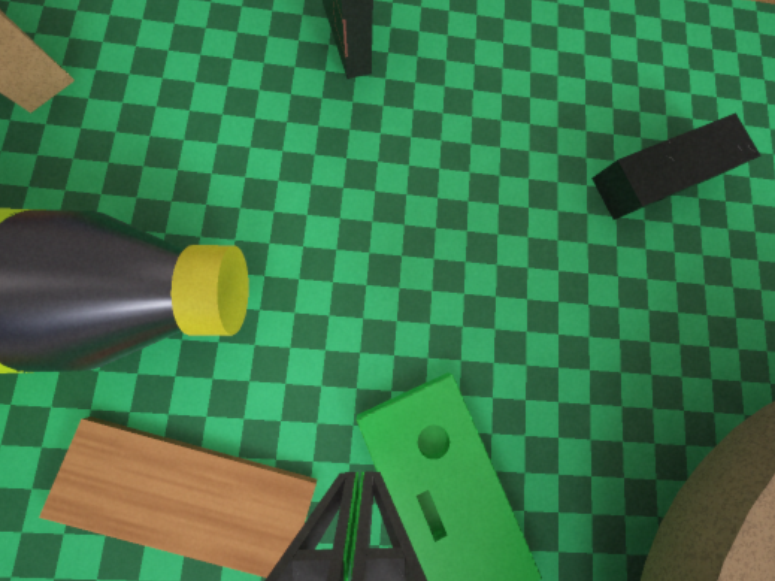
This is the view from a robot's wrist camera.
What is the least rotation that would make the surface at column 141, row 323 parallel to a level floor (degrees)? 51°.
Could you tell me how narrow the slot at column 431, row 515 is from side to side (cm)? 0.5 cm.
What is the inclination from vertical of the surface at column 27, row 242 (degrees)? 67°.
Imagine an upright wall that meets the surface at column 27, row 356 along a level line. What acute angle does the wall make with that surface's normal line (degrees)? 53°.
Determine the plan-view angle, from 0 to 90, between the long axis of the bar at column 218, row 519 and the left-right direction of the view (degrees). 16°.
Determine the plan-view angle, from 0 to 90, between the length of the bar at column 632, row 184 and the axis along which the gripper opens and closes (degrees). 22°.
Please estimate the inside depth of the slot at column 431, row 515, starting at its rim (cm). 0.7 cm.
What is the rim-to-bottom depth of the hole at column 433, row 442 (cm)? 0.6 cm.
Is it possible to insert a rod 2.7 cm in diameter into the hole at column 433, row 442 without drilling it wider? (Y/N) N.
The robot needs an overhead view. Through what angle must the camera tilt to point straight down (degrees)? 8°.
